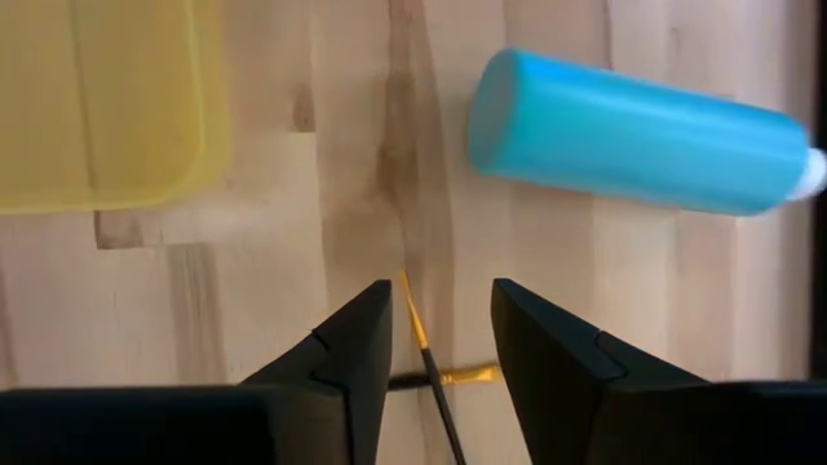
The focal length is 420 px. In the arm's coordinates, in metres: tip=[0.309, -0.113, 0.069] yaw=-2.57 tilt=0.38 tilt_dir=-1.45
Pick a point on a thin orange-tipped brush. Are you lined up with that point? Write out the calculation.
Thin orange-tipped brush: at (414, 322)
Going straight down, the gripper lands at: (403, 266)
Offset right in the picture ~ 0.005 m
Offset up in the picture ~ -0.026 m
Picture right, in the arm's axes = (cos(yaw), sin(yaw)) = (cos(-2.57), sin(-2.57)) = (-0.841, -0.541)
Picture up, in the arm's axes = (-sin(yaw), cos(yaw)) = (0.541, -0.841)
Move = offset right * picture right + offset up * picture up = 0.005 * (-0.841, -0.541) + (-0.026) * (0.541, -0.841) = (-0.018, 0.019) m
New position = tip + move = (0.309, -0.113) + (-0.018, 0.019) = (0.291, -0.094) m
Distance to move = sqrt((-0.018)**2 + 0.019**2) = 0.026 m
Lined up (within 0.02 m)? 0.026 >= 0.02, so no
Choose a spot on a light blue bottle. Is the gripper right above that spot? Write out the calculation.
Light blue bottle: at (632, 129)
Going straight down, the gripper lands at: (403, 266)
Offset right in the picture ~ 0.070 m
Offset up in the picture ~ 0.052 m
Picture right, in the arm's axes = (cos(yaw), sin(yaw)) = (cos(-2.57), sin(-2.57)) = (-0.841, -0.541)
Picture up, in the arm's axes = (-sin(yaw), cos(yaw)) = (0.541, -0.841)
Move = offset right * picture right + offset up * picture up = 0.070 * (-0.841, -0.541) + 0.052 * (0.541, -0.841) = (-0.031, -0.082) m
New position = tip + move = (0.309, -0.113) + (-0.031, -0.082) = (0.278, -0.195) m
Distance to move = sqrt((-0.031)**2 + (-0.082)**2) = 0.088 m
Lined up (within 0.02 m)? 0.088 >= 0.02, so no
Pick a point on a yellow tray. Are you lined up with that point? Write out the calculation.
Yellow tray: at (105, 105)
Going straight down, the gripper lands at: (403, 266)
Offset right in the picture ~ -0.118 m
Offset up in the picture ~ 0.064 m
Picture right, in the arm's axes = (cos(yaw), sin(yaw)) = (cos(-2.57), sin(-2.57)) = (-0.841, -0.541)
Picture up, in the arm's axes = (-sin(yaw), cos(yaw)) = (0.541, -0.841)
Move = offset right * picture right + offset up * picture up = -0.118 * (-0.841, -0.541) + 0.064 * (0.541, -0.841) = (0.134, 0.010) m
New position = tip + move = (0.309, -0.113) + (0.134, 0.010) = (0.443, -0.103) m
Distance to move = sqrt(0.134**2 + 0.010**2) = 0.134 m
Lined up (within 0.02 m)? 0.134 >= 0.02, so no
